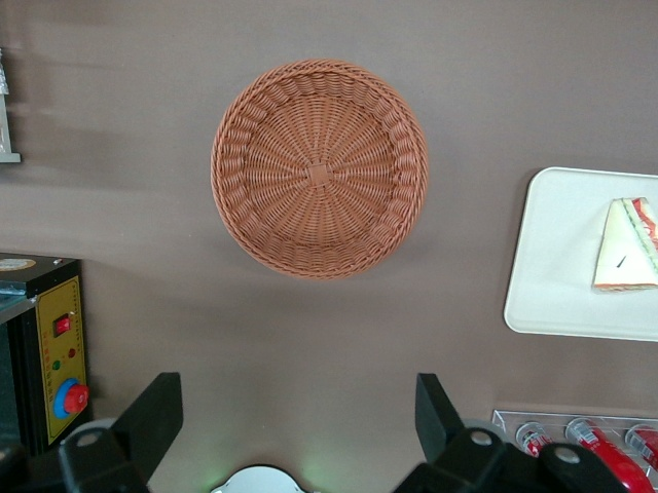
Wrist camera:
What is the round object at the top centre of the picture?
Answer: A woven wicker basket
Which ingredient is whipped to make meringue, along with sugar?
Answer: Egg whites
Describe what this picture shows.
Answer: A round woven basket sits on a grey surface, with a sandwich on a white tray to the right, red cans in a clear container at the lower right, a black and yellow machine at the left, and black gripper parts at the bottom.
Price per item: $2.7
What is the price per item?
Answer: $2.7
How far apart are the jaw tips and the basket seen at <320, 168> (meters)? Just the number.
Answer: 0.447
